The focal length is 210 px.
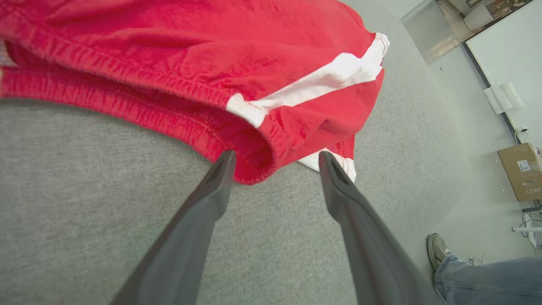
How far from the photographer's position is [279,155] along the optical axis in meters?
0.13

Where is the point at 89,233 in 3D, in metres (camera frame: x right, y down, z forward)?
(-0.094, 0.046, 0.104)

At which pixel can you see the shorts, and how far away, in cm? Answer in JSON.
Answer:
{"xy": [190, 55], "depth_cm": 12.8}

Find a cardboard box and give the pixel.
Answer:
(521, 169)

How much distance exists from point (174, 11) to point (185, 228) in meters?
0.14

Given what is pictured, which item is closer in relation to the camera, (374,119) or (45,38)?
(45,38)

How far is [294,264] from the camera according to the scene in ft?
0.53

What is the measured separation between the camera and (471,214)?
1.34 meters

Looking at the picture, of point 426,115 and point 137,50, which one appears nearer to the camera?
point 137,50

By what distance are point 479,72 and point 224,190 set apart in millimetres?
4005

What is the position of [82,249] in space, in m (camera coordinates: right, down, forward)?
(-0.096, 0.053, 0.101)

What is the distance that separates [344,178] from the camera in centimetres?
8.6

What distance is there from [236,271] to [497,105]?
374.8 centimetres

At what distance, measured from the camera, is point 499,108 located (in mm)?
2470

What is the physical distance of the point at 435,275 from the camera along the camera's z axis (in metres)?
0.91

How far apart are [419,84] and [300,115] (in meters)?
0.40

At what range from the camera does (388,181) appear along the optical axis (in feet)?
0.84

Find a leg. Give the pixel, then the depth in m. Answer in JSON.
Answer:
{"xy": [490, 279], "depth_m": 0.614}

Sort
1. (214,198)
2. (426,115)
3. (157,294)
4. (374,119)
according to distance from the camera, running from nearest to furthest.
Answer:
(157,294) → (214,198) → (374,119) → (426,115)

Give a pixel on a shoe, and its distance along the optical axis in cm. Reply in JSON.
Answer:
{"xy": [435, 250], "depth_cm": 98.6}

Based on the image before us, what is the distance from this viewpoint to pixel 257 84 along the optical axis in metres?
0.14
